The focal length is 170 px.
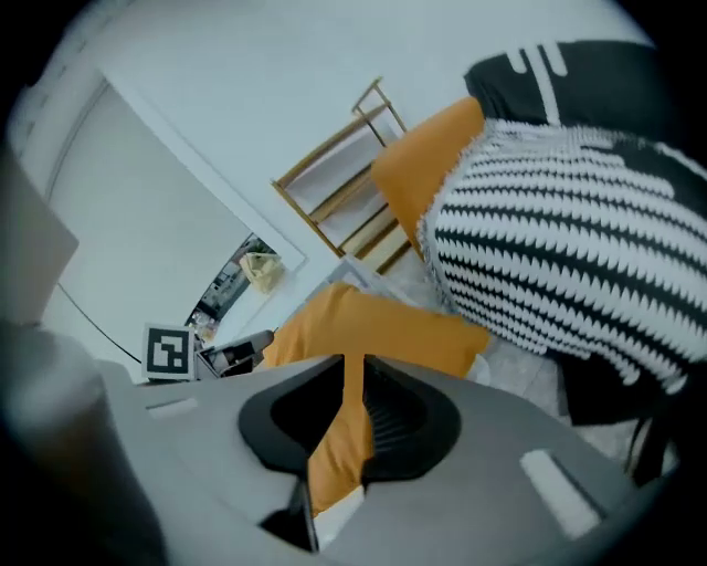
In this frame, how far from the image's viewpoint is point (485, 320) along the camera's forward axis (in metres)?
0.417

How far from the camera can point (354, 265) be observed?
2.201ft

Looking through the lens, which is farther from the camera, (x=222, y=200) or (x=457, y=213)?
(x=222, y=200)

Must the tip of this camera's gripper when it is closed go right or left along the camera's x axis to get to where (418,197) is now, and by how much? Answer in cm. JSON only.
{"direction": "right", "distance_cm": 16.6}

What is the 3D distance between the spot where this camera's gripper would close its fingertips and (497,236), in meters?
0.321

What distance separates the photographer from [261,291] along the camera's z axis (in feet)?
2.830

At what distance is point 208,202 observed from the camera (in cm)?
78.6

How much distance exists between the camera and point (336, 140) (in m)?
0.603

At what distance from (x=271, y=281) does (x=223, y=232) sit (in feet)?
1.613

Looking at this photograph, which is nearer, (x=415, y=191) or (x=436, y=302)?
(x=415, y=191)

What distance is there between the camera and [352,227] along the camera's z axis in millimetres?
1055

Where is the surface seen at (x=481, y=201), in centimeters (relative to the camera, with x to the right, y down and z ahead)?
(26.7, -15.8, 28.1)

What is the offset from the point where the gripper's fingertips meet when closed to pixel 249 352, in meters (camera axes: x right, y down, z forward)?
(-0.143, 0.055, 0.103)

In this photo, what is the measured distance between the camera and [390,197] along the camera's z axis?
0.393m

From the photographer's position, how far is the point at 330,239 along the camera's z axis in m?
1.029

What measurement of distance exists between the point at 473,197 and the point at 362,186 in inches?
19.40

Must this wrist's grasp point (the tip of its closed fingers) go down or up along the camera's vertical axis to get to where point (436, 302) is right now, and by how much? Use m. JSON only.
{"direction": "down", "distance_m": 0.039}

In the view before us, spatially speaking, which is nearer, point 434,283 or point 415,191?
point 415,191

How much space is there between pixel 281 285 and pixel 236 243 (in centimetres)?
41.4

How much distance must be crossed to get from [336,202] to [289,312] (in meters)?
0.780

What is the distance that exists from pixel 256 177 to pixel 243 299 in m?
0.852

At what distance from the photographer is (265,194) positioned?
2.579 ft

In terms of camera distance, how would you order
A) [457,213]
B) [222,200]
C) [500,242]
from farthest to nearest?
[222,200] → [457,213] → [500,242]

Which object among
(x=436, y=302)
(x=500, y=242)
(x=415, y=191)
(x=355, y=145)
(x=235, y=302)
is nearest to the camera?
(x=500, y=242)

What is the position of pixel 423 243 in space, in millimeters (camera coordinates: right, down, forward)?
(185, -89, 413)

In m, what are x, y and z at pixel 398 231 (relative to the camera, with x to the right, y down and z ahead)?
(0.237, -0.242, 0.840)

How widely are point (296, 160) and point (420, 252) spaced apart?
2.663 ft
